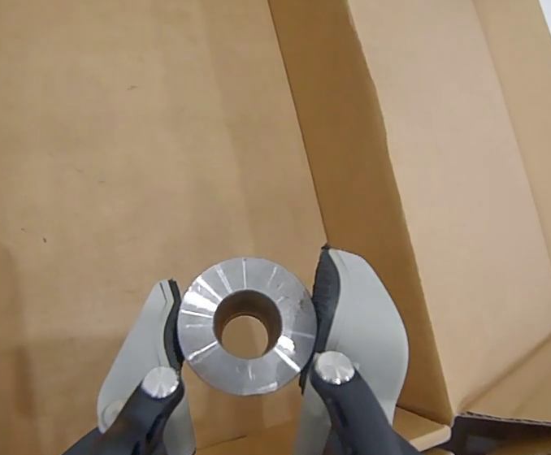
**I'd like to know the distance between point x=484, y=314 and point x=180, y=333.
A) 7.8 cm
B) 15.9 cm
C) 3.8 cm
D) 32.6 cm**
B

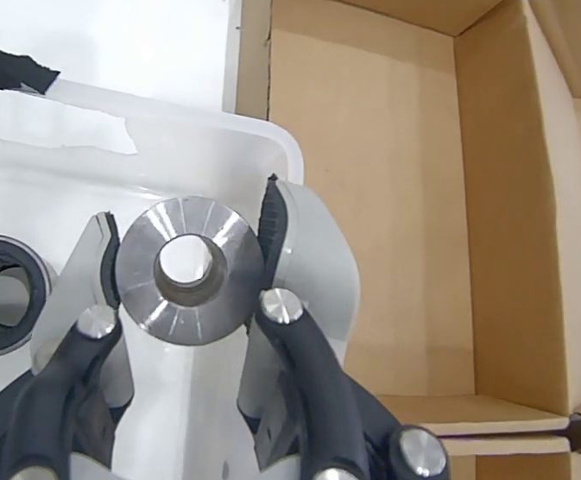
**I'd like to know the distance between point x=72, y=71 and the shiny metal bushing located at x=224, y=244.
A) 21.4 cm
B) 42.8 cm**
A

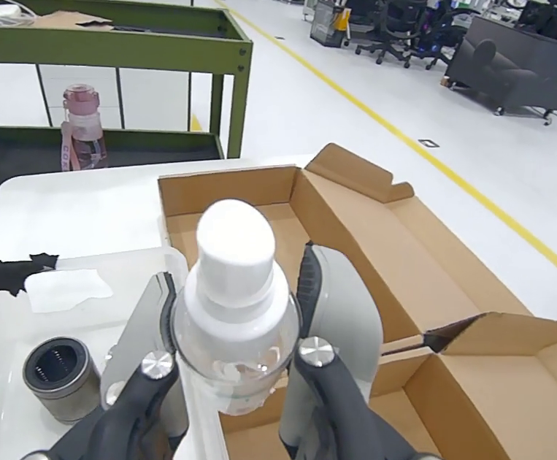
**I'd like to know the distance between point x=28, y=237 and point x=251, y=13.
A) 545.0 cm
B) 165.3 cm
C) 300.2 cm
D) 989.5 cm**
A

